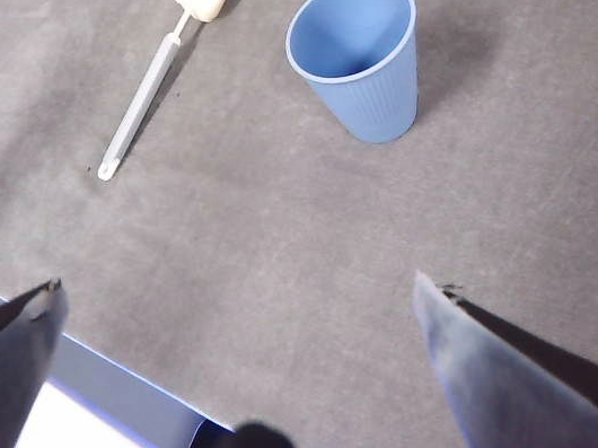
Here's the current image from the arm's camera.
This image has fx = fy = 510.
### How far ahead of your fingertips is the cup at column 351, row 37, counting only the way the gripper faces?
Approx. 28.0 cm.

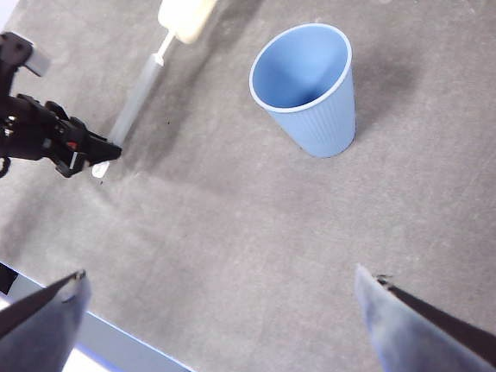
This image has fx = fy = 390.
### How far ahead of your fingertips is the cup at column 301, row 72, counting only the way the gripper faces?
Approx. 27.0 cm.

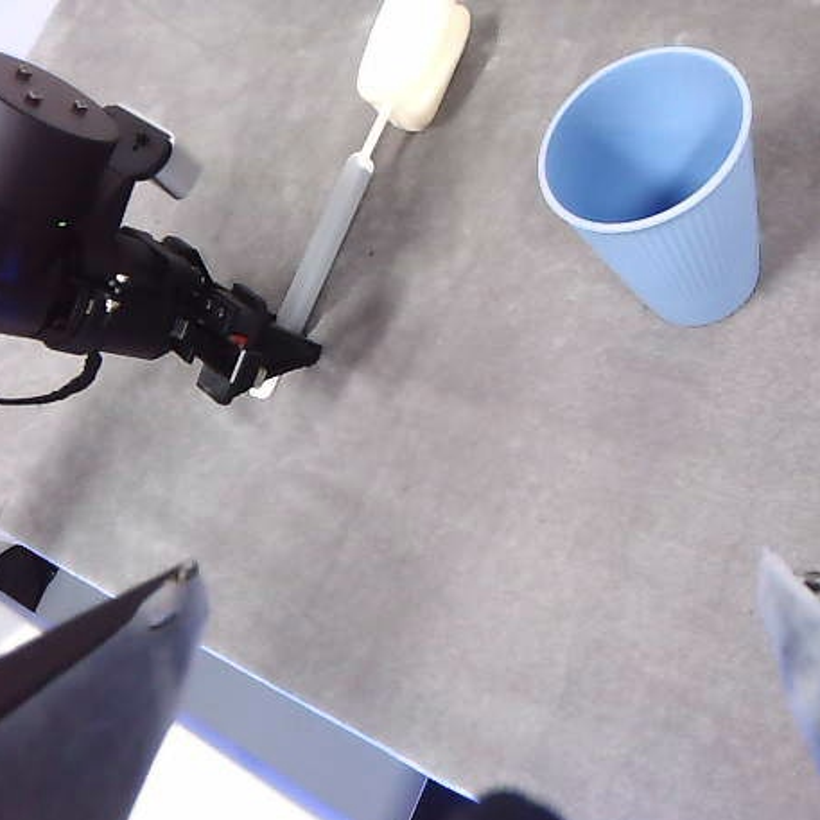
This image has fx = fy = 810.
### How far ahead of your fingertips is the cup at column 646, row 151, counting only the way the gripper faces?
Approx. 27.0 cm.

